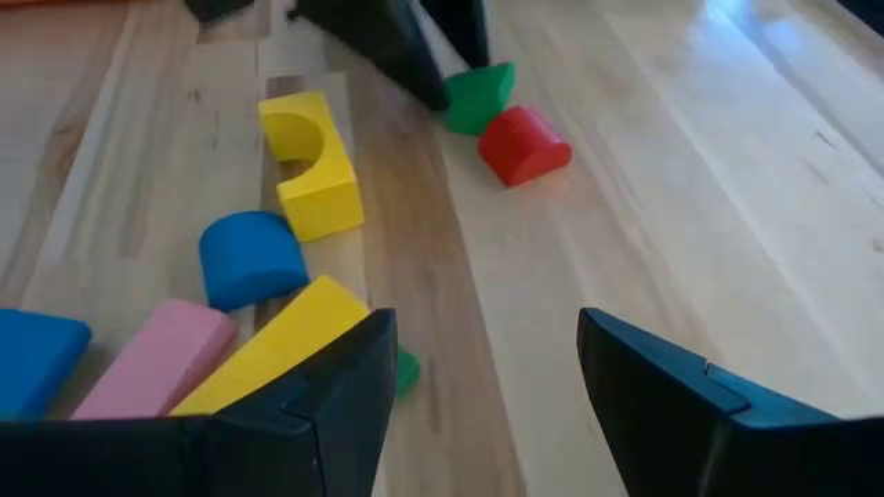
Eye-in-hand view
<question>Identify whether the blue rounded block seen at (250, 250) is left or right of the gripper in the image.</question>
<answer>left</answer>
<question>On which side, left or right, of the fingers is the red block seen at (522, 149)?</question>
<answer>right</answer>
<question>Approach-axis distance from fingertips to the blue rounded block seen at (250, 250), please. Report lengths in cm. Roughly is fine. Number only.</question>
<answer>6</answer>
<question>How far are you from the small green block seen at (479, 87)? Measure from the fingertips. Report lengths in cm. Roughly is fine. Number only.</question>
<answer>15</answer>
<question>quick one: wrist camera frame, up or down for the fingers to point at the red block seen at (522, 149)</question>
<answer>up</answer>
